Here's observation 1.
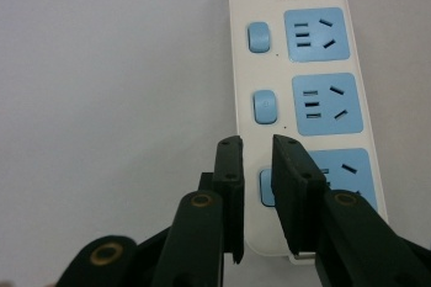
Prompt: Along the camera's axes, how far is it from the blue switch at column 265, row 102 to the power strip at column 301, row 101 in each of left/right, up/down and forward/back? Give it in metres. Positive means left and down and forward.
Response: [-0.019, -0.001, +0.001]

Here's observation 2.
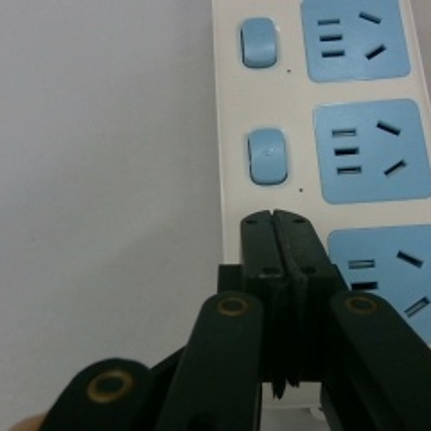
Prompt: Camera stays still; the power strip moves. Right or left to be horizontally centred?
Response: left

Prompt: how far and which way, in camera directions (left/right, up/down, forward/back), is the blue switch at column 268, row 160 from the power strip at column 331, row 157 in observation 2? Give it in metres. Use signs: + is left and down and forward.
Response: [+0.020, +0.001, +0.000]

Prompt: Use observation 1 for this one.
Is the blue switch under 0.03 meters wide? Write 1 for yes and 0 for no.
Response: 1

